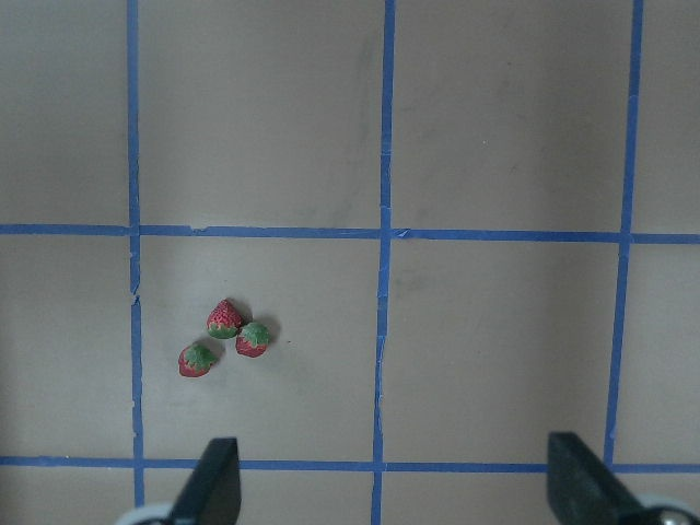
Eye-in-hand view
The surface at (431, 117) and the surface at (609, 382) are 32.0 centimeters apart.
The distance of the surface at (500, 421) from the surface at (22, 380) is about 48.3 centimeters.
From the viewpoint of this photo, the surface at (433, 221) is 49.6 centimeters away.
The surface at (500, 421) is at a depth of 51.5 centimeters.
In camera coordinates, the surface at (198, 133) has a depth of 48.6 centimeters.
The surface at (609, 382) appears at a camera distance of 51.2 centimeters.
The distance from the camera to the surface at (431, 117) is 48.7 centimeters.
